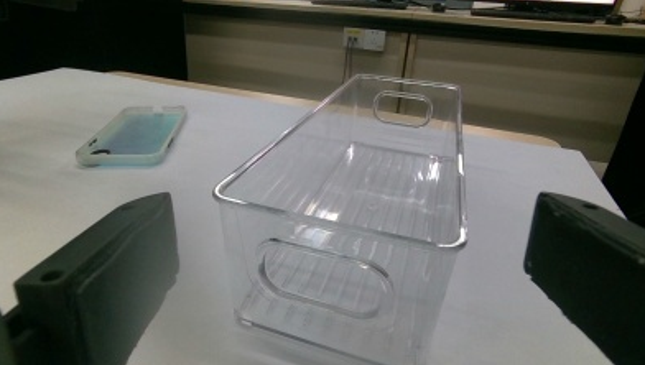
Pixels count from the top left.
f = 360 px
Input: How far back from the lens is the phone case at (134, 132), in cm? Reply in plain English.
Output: The camera is separated from the phone case at (134, 132) by 38.4 cm.
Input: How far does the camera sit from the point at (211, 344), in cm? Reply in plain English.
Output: Along the camera's viewing axis, the point at (211, 344) is 16.8 cm out.
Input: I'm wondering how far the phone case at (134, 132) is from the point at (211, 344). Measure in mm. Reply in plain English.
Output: As the crow flies, the point at (211, 344) to the phone case at (134, 132) is 295 mm.
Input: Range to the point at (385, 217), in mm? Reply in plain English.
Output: From the viewpoint of this photo, the point at (385, 217) is 265 mm away.
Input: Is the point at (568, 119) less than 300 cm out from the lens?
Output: yes
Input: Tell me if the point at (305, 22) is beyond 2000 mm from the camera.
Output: no
